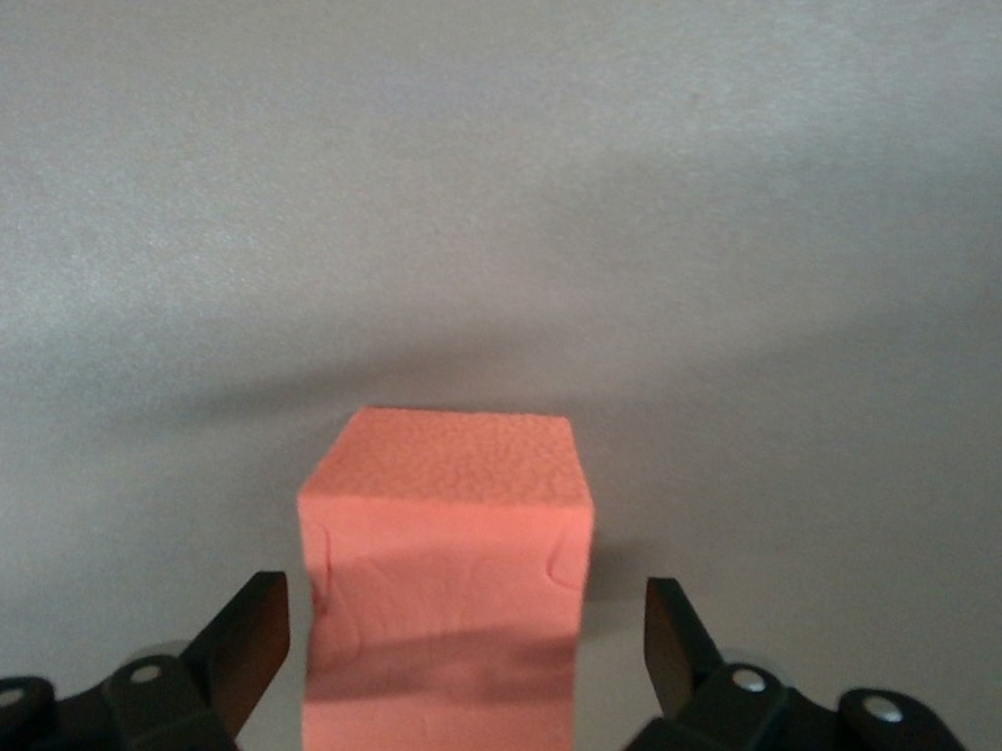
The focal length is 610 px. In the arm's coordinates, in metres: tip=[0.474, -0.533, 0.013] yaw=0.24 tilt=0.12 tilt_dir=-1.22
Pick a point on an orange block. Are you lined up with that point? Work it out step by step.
Orange block: pixel (446, 595)
Where the gripper would land: (467, 611)
Error right in the image ≈ -0.001 m
Error up in the image ≈ 0.028 m
Image right, in the arm's axes = (cos(yaw), sin(yaw)) = (cos(0.24), sin(0.24)) = (0.971, 0.238)
Image up, in the arm's axes = (-sin(yaw), cos(yaw)) = (-0.238, 0.971)
Move = error right × image right + error up × image up = -0.001 × (0.971, 0.238) + 0.028 × (-0.238, 0.971) = (-0.008, 0.027) m
New position = tip + move = (0.474, -0.533) + (-0.008, 0.027) = (0.466, -0.506) m
Distance to move = √((-0.008)² + 0.027²) = 0.028 m
Lined up (within 0.02 m)? 0.028 ≥ 0.02, so no
